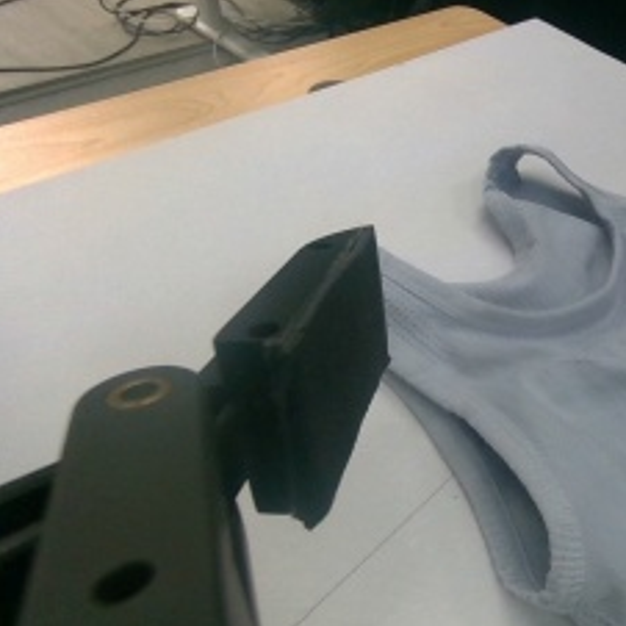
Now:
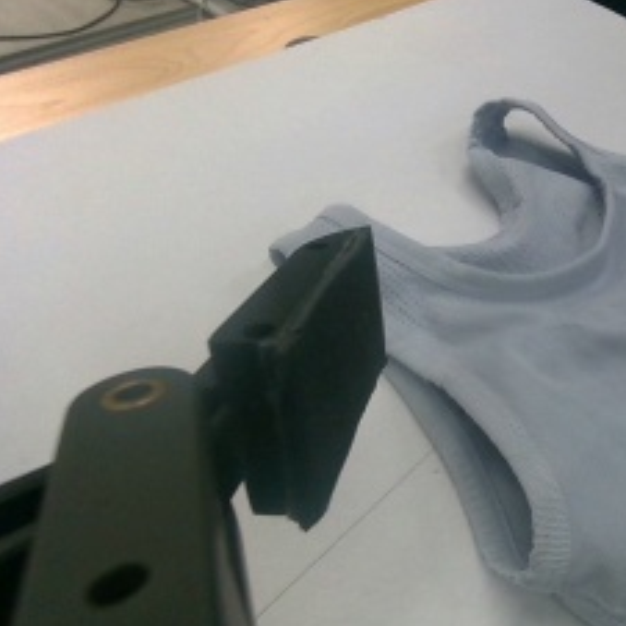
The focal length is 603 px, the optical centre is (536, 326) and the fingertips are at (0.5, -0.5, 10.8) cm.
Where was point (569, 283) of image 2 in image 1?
[580, 320]
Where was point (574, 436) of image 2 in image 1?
[586, 465]
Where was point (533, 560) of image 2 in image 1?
[549, 582]
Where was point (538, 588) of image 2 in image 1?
[554, 608]
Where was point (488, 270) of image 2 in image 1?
[504, 306]
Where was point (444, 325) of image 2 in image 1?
[463, 358]
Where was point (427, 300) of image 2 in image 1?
[447, 334]
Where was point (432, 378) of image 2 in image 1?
[452, 408]
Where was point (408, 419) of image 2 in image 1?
[428, 447]
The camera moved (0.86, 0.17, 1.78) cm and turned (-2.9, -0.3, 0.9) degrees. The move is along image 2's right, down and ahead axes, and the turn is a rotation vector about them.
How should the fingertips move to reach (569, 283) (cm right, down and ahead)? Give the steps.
Same point in image 1: (580, 320)
Lens distortion: small
With the camera's turn undone = (580, 320) rotated by (2.9, 0.3, -0.9) degrees = (583, 289)
Shift in x = 583 − 569 = 14 px
Pixels from centre = 583 − 536 = 47 px
Depth = (focal length × move right − pixels from centre × move ahead) / shift = (603 × 0.86 − 47 × 1.78) / 14 = (518.58 − 83.66) / 14 = 434.92 / 14 = 31.1 cm
Right of the camera = (x − centre x) × depth / focal length = (569 − 536) × 31.1 / 603 = 1.7 cm
Down from the camera = (y − centre y) × depth / focal length = (283 − 326) × 31.1 / 603 = -2.2 cm
Offset = (right, down, depth) − fingertips = (1.7, -2.2, 31.1) − (0.5, -0.5, 10.8) = (1.2, -1.7, 20.3) cm
If I closed now, would that point be between the fingertips? no
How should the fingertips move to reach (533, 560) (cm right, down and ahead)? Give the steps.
Same point in image 1: (549, 582)
Lens distortion: small
With the camera's turn undone = (549, 582) rotated by (2.9, 0.3, -0.9) degrees = (556, 546)
Shift in x = 556 − 533 = 23 px
Pixels from centre = 556 − 536 = 20 px
Depth = (focal length × move right − pixels from centre × move ahead) / shift = (603 × 0.86 − 20 × 1.78) / 23 = (518.58 − 35.6) / 23 = 482.98 / 23 = 21.0 cm
Right of the camera = (x − centre x) × depth / focal length = (533 − 536) × 21.0 / 603 = -0.1 cm
Down from the camera = (y − centre y) × depth / focal length = (560 − 326) × 21.0 / 603 = 8.1 cm
Offset = (right, down, depth) − fingertips = (-0.1, 8.1, 21.0) − (0.5, -0.5, 10.8) = (-0.6, 8.6, 10.2) cm
If I closed now, would that point be between the fingertips? no
